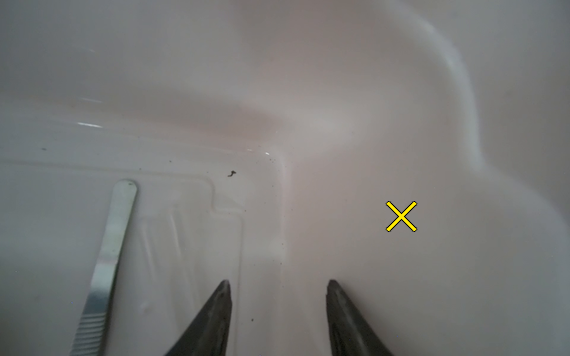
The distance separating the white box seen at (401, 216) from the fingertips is 63 millimeters.
